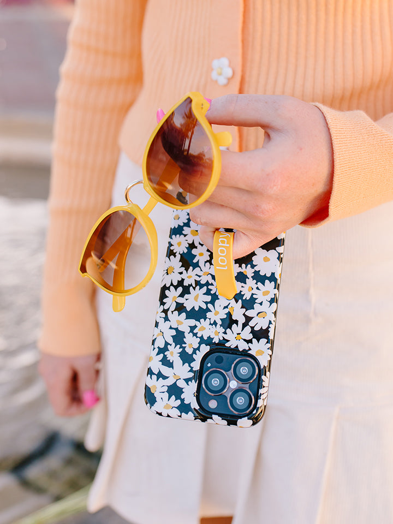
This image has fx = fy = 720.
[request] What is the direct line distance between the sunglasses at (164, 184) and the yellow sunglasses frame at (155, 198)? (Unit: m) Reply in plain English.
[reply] The actual distance between the sunglasses at (164, 184) and the yellow sunglasses frame at (155, 198) is close to 0.012 m.
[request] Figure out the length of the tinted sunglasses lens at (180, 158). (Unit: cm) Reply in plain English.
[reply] From one end to the other, the tinted sunglasses lens at (180, 158) is roughly 6.3 cm.
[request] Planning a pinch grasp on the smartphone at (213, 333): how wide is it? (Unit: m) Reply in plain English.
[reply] The true width of the smartphone at (213, 333) is 0.079 m.
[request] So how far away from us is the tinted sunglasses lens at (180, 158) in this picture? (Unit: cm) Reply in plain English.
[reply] From where the picture was taken, the tinted sunglasses lens at (180, 158) is about 42.9 cm away.
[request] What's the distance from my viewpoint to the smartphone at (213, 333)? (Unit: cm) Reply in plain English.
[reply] The distance from the camera to the smartphone at (213, 333) is 48.4 cm.
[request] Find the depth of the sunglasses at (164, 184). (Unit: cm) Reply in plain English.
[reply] The distance between the lens and the sunglasses at (164, 184) is 43.4 cm.
